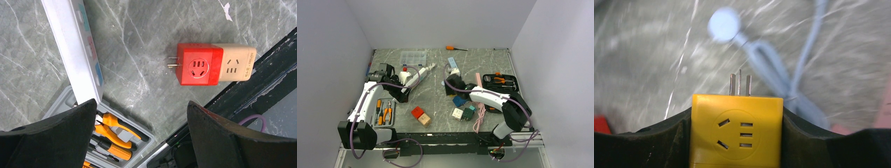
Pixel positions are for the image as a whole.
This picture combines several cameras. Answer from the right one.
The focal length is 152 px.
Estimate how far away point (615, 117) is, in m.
0.24
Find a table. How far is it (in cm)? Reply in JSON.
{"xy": [636, 52], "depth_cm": 23.5}
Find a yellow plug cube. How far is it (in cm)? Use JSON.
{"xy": [737, 108], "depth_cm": 9.5}
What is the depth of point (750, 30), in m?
0.22
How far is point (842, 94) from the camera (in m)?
0.22
